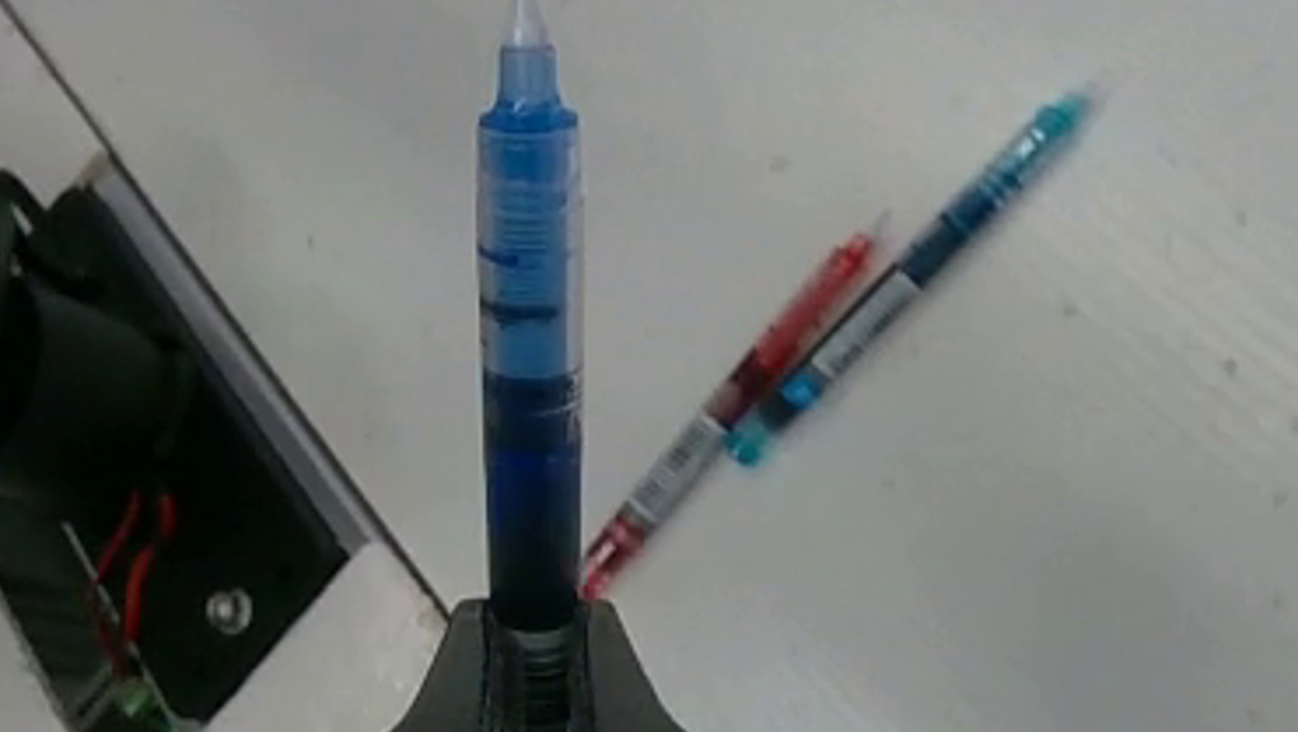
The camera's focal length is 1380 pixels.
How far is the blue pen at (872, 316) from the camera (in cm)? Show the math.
Real span ≈ 11.9 cm
Opposite edges: (736, 457), (1089, 92)
Apparent span = √((1089 − 736)² + (457 − 92)²) = 508 px
Depth = focal length × real span ÷ apparent span = 1380 × 11.9 ÷ 508 = 32.3 cm
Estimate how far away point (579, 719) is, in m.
0.111
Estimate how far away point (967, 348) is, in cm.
31.9
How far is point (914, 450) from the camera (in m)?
0.320
